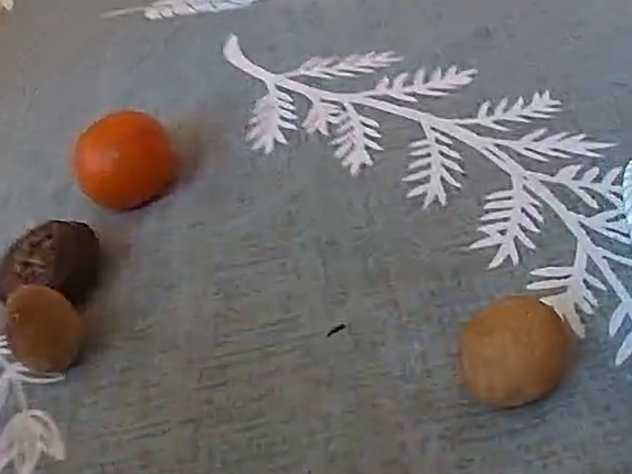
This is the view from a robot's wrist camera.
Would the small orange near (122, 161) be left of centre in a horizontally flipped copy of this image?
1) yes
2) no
2
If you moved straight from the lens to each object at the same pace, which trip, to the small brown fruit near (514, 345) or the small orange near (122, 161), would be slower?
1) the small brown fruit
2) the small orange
2
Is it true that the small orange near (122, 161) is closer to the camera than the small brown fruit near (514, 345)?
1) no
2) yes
1
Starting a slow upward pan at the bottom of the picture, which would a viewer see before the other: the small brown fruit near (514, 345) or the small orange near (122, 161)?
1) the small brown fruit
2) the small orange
1
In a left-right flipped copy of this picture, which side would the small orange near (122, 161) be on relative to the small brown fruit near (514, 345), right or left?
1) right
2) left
1
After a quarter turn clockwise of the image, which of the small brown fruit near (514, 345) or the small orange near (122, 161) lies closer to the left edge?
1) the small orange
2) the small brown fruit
2
